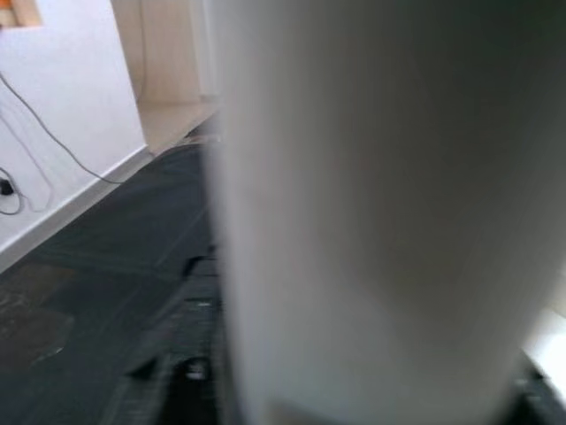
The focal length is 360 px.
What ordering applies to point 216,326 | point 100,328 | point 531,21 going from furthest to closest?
point 100,328 > point 216,326 > point 531,21

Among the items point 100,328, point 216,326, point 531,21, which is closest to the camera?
point 531,21

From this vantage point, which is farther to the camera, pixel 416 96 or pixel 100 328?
pixel 100 328

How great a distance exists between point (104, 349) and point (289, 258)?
28.0cm

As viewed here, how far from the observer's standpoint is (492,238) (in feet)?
0.16

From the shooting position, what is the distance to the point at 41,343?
11.18 inches

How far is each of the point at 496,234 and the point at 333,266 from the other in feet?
0.08

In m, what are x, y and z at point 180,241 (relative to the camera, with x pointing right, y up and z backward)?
(-0.117, -0.036, -0.403)

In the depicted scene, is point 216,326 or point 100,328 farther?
point 100,328

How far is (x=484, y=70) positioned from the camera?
0.04m

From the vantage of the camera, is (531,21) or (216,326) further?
(216,326)

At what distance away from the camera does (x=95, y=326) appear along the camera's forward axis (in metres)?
0.30

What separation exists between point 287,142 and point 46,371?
30.2 centimetres

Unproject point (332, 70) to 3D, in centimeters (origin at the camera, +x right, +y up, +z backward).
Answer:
(0.6, 1.8, -4.7)

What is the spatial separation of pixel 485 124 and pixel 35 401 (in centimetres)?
31.1

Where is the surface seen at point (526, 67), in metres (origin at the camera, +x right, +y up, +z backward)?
(0.030, 0.018, -0.045)

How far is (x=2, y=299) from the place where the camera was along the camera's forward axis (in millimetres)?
326

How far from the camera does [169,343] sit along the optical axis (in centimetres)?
6.5

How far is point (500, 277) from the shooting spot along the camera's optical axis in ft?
0.17

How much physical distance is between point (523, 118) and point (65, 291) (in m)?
0.38

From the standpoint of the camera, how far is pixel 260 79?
50mm

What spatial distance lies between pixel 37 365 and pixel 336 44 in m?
0.32

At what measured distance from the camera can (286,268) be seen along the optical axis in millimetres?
60
